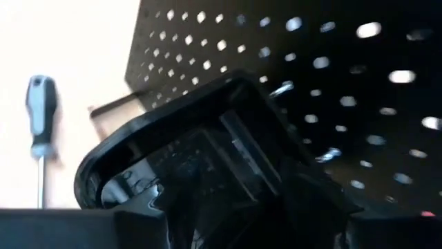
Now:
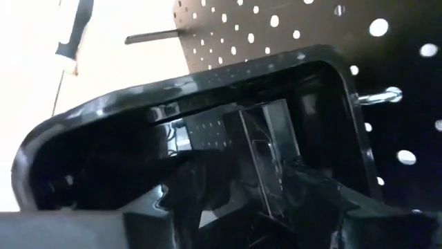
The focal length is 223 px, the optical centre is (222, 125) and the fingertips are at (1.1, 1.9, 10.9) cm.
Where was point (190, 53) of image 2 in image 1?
[151, 108]
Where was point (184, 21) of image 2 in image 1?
[138, 84]
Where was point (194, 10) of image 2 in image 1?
[145, 74]
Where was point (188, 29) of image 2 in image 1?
[144, 89]
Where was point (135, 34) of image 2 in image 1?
[100, 106]
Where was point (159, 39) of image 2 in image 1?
[120, 104]
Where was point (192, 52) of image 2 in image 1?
[151, 107]
